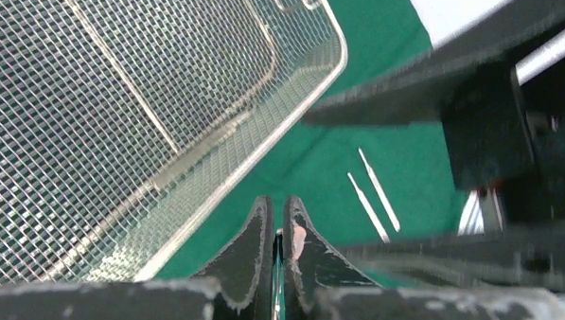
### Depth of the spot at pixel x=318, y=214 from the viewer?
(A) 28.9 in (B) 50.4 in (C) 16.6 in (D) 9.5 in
C

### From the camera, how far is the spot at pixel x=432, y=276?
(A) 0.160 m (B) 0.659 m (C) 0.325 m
A

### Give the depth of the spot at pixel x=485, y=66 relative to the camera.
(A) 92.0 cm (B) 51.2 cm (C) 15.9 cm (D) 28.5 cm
C

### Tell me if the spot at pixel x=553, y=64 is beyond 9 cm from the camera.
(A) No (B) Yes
B

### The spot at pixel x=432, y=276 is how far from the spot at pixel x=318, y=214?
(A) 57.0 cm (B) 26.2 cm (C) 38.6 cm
B

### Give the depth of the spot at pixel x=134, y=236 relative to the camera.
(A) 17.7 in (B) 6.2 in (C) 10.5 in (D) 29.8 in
C

